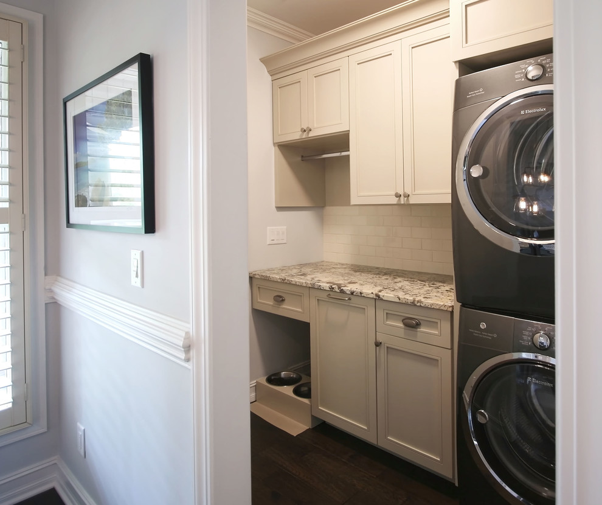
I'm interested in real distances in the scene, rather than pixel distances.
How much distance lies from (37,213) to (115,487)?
1271mm

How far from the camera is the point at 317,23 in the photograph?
3.08 meters

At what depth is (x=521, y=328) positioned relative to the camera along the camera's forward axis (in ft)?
5.17

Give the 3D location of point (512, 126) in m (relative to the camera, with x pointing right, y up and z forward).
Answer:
(0.77, 0.45, 1.55)

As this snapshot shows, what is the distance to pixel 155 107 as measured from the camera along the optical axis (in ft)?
4.27

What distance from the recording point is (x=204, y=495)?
1144 millimetres

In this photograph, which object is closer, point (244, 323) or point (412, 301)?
point (244, 323)

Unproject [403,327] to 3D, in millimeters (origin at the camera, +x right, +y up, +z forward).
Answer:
(506, -371, 2119)

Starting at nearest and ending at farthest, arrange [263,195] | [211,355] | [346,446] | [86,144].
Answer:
[211,355]
[86,144]
[346,446]
[263,195]

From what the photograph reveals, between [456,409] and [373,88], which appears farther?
[373,88]

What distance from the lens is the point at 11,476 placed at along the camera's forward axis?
6.63ft

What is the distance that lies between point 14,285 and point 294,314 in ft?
4.88

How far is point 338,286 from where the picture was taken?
7.86 ft

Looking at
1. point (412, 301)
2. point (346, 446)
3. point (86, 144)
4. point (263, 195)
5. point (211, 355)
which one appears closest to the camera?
point (211, 355)

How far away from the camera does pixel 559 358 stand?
585mm

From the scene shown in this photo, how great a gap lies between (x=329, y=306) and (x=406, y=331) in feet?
1.72

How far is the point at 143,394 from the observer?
1.43m

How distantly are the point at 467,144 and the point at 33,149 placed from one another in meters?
1.93

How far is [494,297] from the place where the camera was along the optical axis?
1.65 meters

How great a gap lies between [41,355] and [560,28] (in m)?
2.35

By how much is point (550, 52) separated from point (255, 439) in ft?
8.04

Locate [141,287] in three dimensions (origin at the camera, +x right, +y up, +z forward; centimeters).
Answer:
(-52, -12, 142)

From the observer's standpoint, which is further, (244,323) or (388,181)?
(388,181)
